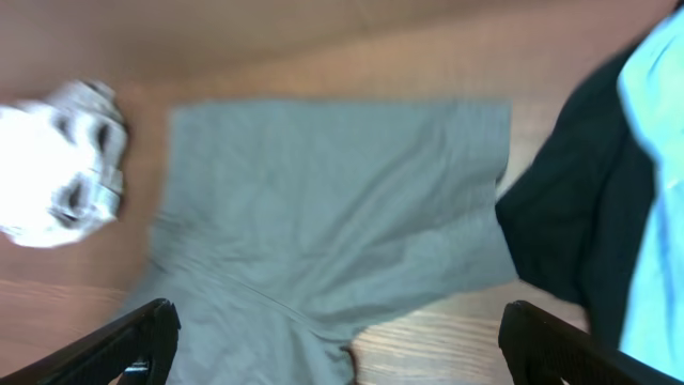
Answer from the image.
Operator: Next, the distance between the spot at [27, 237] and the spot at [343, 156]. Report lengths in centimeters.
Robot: 62.9 centimeters
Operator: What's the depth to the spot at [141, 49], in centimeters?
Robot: 52.6 centimeters
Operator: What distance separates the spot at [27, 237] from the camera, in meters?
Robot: 0.644 meters
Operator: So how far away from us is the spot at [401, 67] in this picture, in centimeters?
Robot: 46.6 centimeters
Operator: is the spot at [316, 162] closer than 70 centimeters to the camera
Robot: yes
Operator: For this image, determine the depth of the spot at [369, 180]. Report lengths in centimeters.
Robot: 46.0 centimeters
